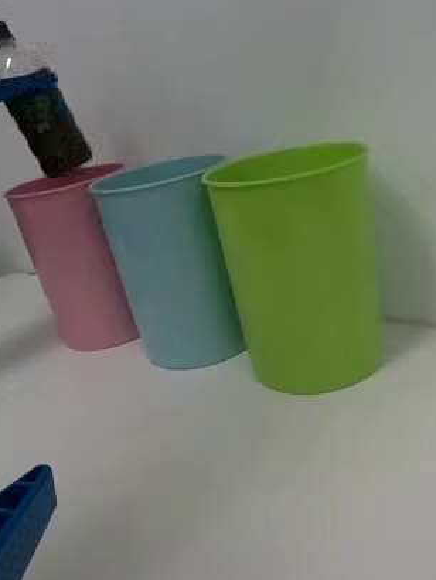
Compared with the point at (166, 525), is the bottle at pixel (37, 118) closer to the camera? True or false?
False.
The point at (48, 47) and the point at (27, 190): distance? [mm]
215mm.
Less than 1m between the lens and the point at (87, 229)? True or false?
True.
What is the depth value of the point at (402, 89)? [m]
0.516m.
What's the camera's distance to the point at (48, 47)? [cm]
81.4cm.
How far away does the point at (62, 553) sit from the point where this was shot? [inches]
16.2in.
